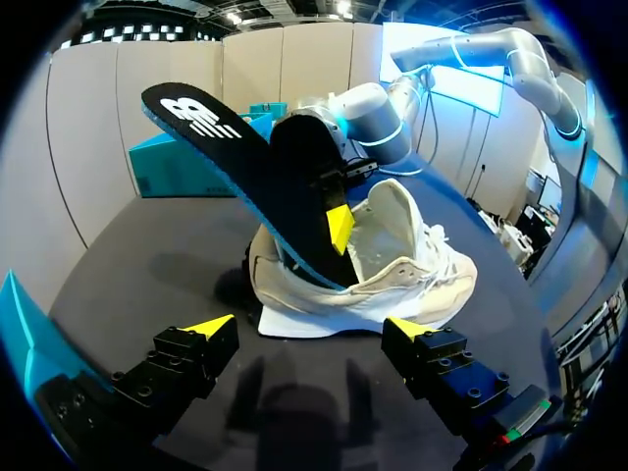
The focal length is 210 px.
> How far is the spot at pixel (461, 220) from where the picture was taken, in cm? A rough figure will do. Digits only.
41
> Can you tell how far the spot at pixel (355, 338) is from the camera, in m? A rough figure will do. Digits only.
0.20
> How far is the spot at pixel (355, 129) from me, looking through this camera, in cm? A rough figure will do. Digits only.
29
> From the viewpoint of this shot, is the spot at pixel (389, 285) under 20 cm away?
yes
